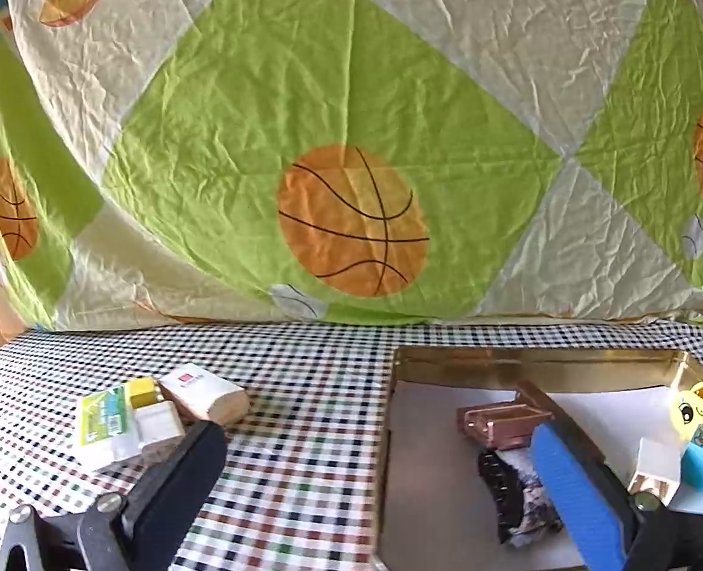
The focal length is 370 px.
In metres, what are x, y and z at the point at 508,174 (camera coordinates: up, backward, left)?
(0.121, -0.353, -0.162)

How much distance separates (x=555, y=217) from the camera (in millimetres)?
364

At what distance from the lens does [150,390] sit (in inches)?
10.16

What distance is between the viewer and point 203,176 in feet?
1.178

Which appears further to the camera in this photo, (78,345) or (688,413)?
(78,345)

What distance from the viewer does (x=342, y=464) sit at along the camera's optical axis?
0.226m

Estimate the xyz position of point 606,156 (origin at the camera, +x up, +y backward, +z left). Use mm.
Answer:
(160, -340, -294)

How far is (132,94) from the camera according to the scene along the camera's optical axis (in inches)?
12.87

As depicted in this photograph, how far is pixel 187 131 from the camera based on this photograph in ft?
1.130

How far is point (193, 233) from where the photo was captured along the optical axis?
38.6cm

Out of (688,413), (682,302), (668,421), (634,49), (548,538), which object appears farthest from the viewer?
(682,302)

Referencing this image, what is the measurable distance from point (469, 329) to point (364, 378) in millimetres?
159

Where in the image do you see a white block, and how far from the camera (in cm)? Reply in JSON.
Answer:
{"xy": [658, 464], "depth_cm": 14.0}

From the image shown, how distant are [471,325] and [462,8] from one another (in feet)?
1.219

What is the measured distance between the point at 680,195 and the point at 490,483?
0.468m

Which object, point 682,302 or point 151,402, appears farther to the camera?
point 682,302

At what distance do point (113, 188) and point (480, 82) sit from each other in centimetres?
43.0

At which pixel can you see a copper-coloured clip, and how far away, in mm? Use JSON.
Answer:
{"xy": [500, 425], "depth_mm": 179}

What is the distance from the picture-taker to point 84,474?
0.193 metres

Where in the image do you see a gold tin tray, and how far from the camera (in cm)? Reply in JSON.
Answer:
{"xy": [570, 367], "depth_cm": 26.4}
